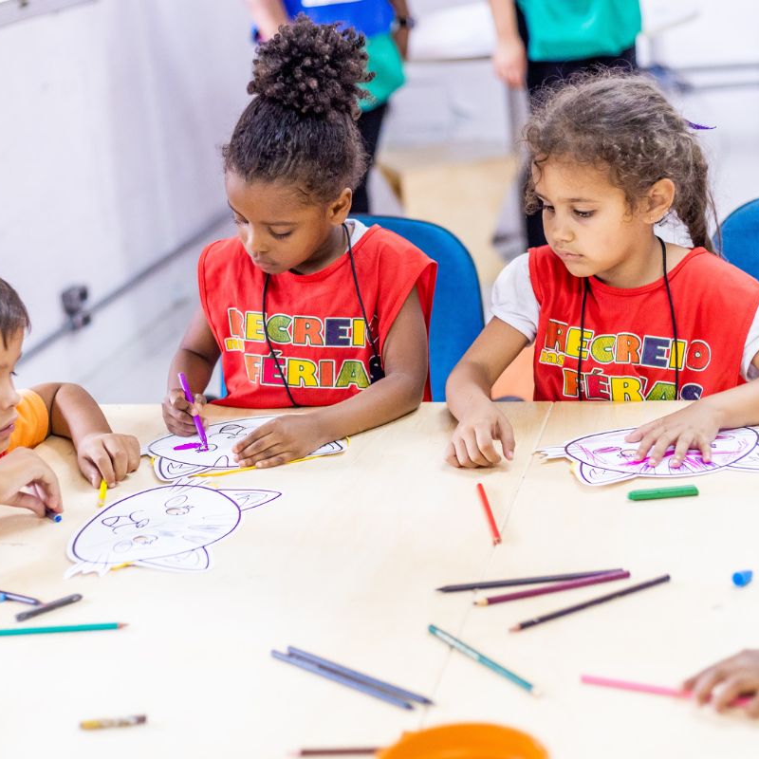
The vector from the pink colored pencil @ x=649, y=689 to the coloring sheet paper @ x=628, y=466 has a length of 0.43m.
Straight-line distance, the red colored pencil @ x=552, y=588 to the teal colored pencil @ x=34, y=629: 0.46m.
The true length of the black pencil @ x=524, y=582, not its pixel size, is 0.17m.
